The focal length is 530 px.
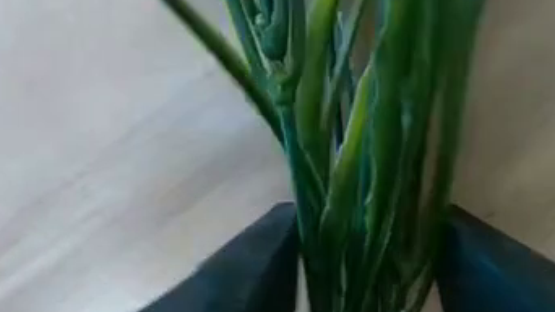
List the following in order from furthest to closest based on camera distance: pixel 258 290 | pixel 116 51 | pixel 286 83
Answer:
pixel 116 51, pixel 286 83, pixel 258 290

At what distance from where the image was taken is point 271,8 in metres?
0.09

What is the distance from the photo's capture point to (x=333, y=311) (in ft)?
0.32

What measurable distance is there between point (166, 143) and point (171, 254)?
0.081 ft

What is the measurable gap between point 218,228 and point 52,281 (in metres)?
0.04

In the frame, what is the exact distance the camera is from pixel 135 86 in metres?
0.12

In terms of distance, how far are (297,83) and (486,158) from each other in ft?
0.14

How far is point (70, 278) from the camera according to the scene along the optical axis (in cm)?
12.7

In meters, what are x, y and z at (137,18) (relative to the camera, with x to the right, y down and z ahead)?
(-0.030, -0.029, 0.114)

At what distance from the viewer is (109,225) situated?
0.403ft

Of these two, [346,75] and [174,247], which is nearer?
[346,75]

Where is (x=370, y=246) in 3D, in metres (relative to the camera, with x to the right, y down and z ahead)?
(0.017, 0.016, 0.094)

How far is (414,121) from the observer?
0.290ft

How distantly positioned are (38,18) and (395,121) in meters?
0.08

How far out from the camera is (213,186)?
0.380 feet

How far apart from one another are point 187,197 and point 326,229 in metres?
0.04

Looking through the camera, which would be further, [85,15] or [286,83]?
[85,15]

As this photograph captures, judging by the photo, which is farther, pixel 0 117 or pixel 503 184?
pixel 0 117

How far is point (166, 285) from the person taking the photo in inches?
4.80

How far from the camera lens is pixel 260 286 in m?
0.07

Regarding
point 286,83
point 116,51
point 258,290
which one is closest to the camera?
point 258,290

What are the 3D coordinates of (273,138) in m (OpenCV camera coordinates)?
(-0.001, -0.004, 0.111)
